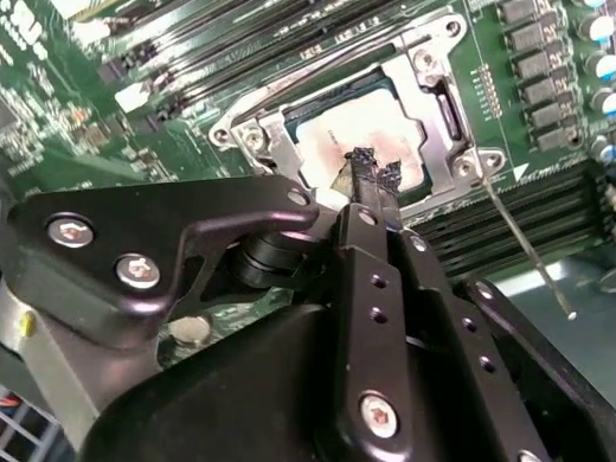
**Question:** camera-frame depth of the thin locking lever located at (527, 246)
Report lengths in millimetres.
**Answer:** 202 mm from the camera.

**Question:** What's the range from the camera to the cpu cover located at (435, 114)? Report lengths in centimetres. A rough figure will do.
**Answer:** The camera is 17 cm from the cpu cover located at (435, 114).

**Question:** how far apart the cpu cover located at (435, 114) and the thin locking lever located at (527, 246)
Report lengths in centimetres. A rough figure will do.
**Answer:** Looks like 8 cm.

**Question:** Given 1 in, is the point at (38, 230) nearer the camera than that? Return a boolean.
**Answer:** False

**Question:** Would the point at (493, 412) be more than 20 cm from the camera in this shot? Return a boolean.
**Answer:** False

